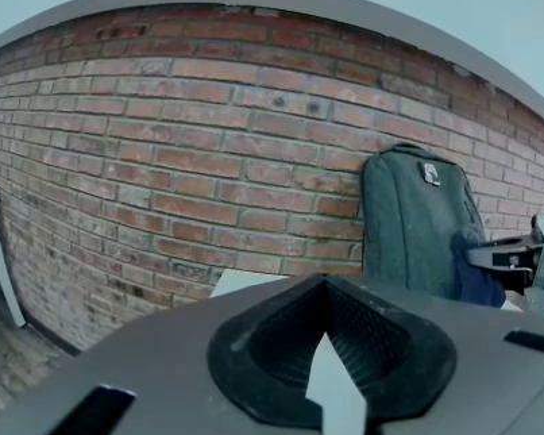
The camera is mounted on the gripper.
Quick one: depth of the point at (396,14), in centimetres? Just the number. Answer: 23.6
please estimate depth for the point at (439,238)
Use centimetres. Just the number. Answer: 26.6
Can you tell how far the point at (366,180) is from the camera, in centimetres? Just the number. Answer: 36.2
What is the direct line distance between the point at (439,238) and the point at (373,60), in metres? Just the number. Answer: 0.462
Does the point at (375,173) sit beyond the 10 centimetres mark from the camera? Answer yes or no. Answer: yes
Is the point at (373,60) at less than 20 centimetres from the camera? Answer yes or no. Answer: no
